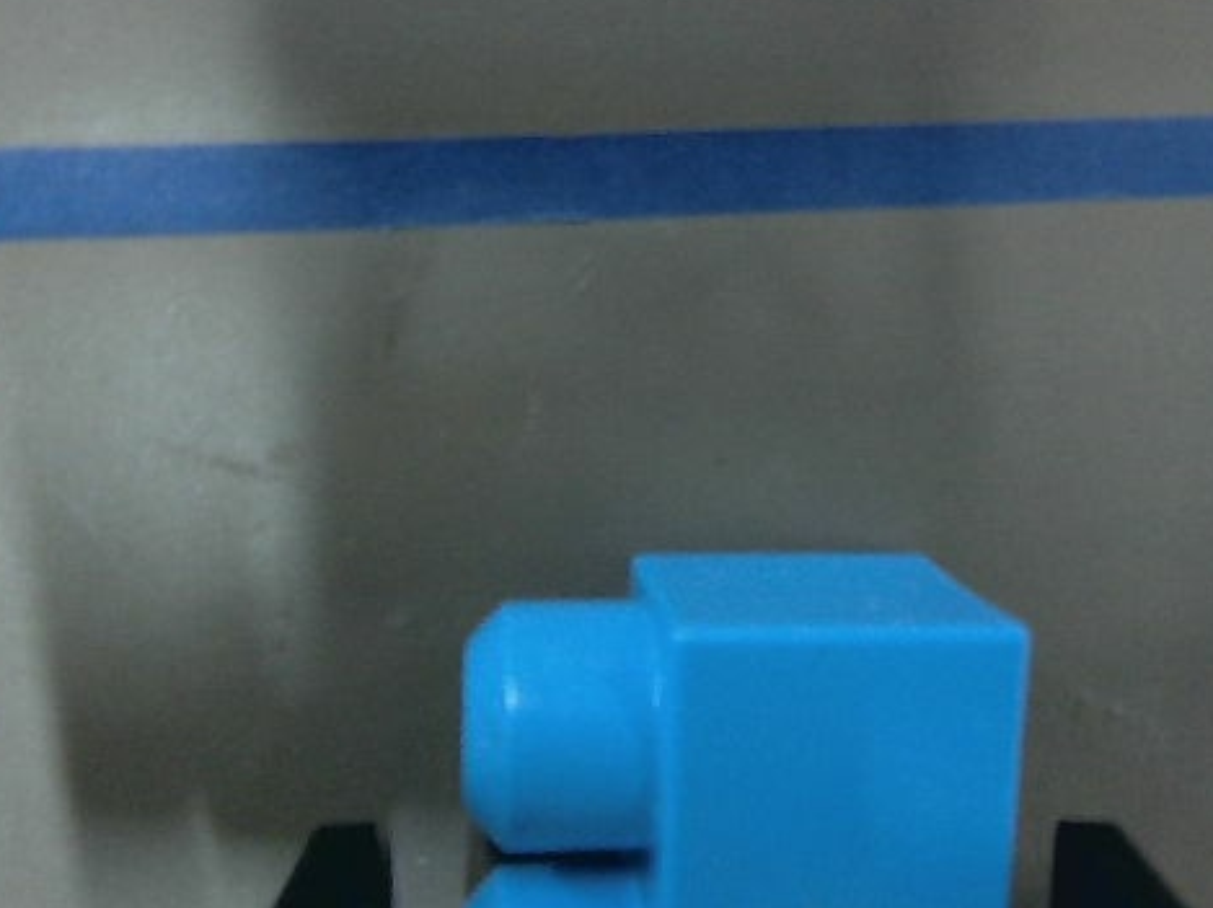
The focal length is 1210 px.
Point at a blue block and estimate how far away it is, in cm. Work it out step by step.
Pixel: (761, 754)
Edges: (466, 796), (1015, 796)
Apparent size = 1015 - 466 = 549 px
Physical size ≈ 5.6 cm
Depth = focal length × physical size / apparent size = 1210 × 5.6 / 549 = 12.3 cm
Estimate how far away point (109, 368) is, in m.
0.139
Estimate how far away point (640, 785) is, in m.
0.121
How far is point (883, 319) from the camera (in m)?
0.151
